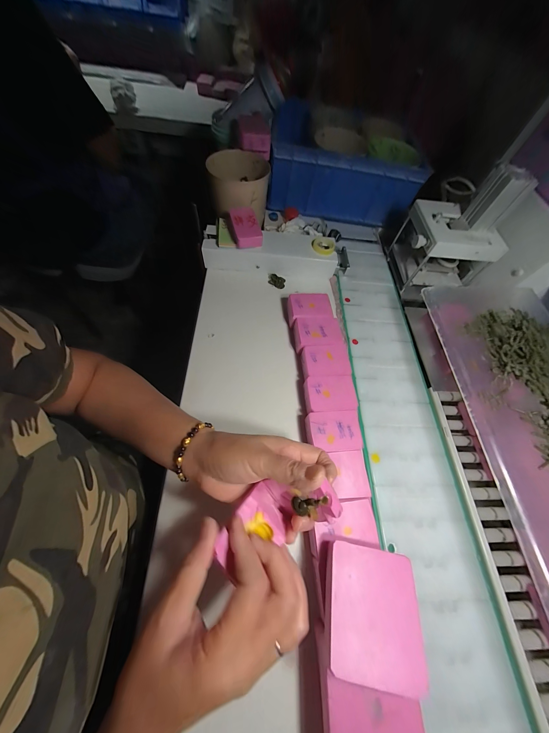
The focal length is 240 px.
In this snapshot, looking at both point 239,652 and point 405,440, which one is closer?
point 239,652

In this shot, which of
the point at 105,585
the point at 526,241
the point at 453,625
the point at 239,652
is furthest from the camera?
the point at 526,241

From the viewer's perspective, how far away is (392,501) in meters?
0.30

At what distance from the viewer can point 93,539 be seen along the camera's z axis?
185 millimetres

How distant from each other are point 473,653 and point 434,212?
0.61 meters

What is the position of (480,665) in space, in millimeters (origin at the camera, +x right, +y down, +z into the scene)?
(209, 304, 240)

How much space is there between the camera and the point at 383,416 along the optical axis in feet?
1.15

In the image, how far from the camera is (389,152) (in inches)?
20.92

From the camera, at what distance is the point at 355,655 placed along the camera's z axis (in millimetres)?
189

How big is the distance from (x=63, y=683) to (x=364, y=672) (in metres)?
0.21

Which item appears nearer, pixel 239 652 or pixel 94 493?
pixel 239 652

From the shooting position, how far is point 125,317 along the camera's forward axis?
4.275 feet

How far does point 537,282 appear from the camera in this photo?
0.38m

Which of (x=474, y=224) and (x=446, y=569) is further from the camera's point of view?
(x=474, y=224)

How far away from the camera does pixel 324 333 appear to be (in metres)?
0.38

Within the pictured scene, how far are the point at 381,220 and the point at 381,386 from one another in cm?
44.2

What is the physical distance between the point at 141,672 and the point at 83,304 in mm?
1528

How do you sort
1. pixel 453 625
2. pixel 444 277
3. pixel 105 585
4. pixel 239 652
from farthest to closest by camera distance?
pixel 444 277, pixel 453 625, pixel 105 585, pixel 239 652

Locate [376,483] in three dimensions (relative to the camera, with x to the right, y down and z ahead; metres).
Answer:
(0.133, 0.152, 0.308)

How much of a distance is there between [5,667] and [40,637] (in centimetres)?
1.7

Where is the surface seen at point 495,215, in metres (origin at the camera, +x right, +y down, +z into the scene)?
(0.363, -0.248, 0.388)

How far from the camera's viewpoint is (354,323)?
0.43m

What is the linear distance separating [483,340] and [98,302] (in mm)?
1557
